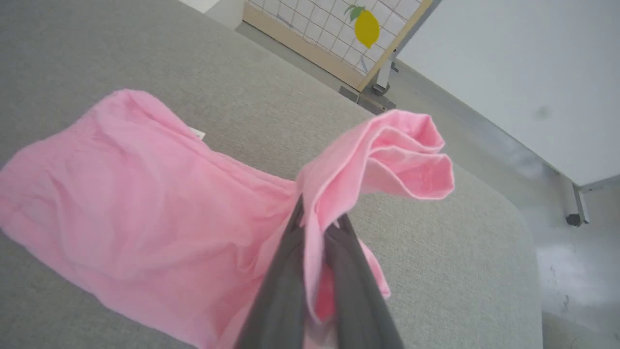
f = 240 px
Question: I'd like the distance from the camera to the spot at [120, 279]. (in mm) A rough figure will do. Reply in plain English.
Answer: Depth: 146 millimeters.

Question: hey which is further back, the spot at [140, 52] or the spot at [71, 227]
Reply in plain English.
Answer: The spot at [140, 52] is farther.

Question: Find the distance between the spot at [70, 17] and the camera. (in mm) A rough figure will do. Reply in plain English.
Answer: 231 millimeters.

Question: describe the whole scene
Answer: A dark two-fingered gripper is pinching part of a pink piece of fabric, with the rest spread on a gray surface with a rounded corner. Behind it is a board with a grid pattern and a yellow lemon picture, next to a large white panel on feet. The floor beyond is a pale gray.

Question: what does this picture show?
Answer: A gripper lifting part of a pink cloth item off a gray surface, with a lemon-decorated grid board and a white panel in the background.

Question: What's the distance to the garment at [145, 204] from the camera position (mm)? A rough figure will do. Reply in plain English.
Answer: 157 millimeters from the camera.

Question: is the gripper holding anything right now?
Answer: Yes, some pink fabric.

